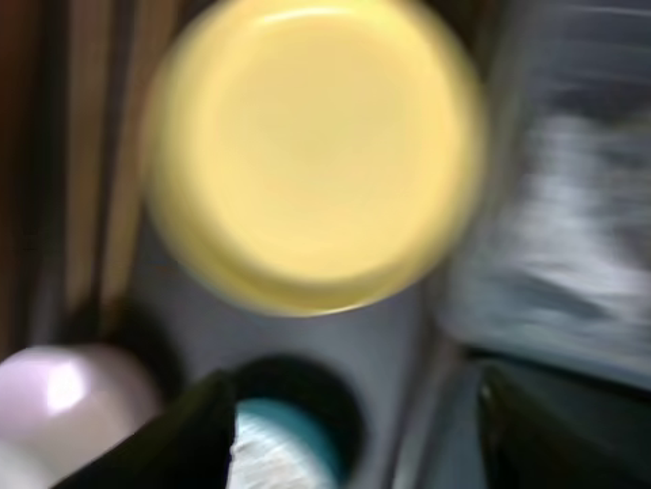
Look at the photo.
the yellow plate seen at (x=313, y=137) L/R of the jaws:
Left.
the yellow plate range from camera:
26.0 cm.
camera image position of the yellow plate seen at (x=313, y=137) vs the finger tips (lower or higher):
Higher.
